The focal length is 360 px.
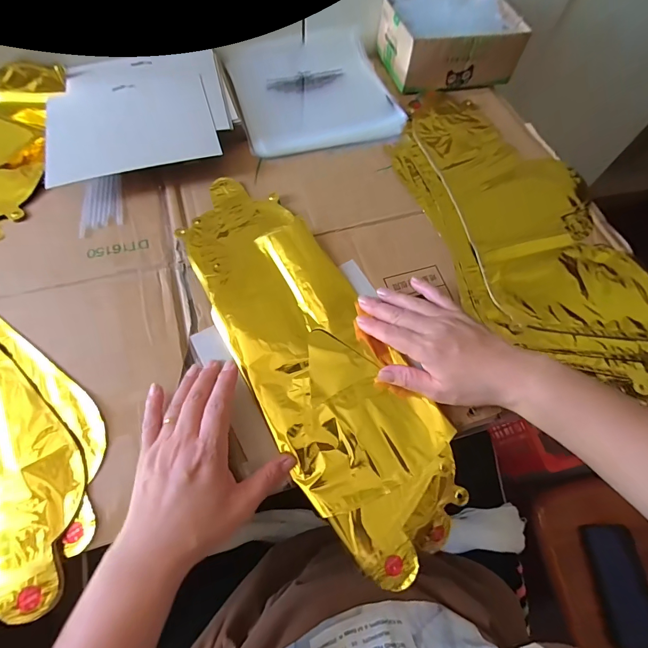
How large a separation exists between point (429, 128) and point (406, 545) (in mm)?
513

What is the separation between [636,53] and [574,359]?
3.490 ft

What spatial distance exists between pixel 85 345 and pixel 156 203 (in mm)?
188

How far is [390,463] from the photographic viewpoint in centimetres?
31.5

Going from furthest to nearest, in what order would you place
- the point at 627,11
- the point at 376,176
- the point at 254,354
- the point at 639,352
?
the point at 627,11 > the point at 376,176 > the point at 639,352 > the point at 254,354

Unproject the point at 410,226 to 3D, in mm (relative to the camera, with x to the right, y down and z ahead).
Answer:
(104, -117, 432)

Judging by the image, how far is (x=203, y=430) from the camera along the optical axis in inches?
11.02

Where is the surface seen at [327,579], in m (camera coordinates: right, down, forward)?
(0.003, 0.252, 0.354)

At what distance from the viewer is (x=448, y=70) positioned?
0.527m

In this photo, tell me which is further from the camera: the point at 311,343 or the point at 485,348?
the point at 311,343

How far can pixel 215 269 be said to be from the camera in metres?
0.384

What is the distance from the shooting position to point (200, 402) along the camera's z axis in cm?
30.0

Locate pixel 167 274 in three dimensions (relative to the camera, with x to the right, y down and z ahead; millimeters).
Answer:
(-169, -53, 388)

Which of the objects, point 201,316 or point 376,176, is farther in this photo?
point 376,176

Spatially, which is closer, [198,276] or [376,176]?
[198,276]

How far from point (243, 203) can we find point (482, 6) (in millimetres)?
472

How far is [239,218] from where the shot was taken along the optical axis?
420 mm

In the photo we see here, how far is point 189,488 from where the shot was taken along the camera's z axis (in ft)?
0.850

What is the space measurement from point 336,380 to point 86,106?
1.562 ft

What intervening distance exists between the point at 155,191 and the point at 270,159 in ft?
0.492

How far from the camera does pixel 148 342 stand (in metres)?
0.355

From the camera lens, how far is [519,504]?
635mm

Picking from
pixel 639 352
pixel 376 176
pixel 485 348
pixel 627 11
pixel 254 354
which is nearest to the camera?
pixel 485 348
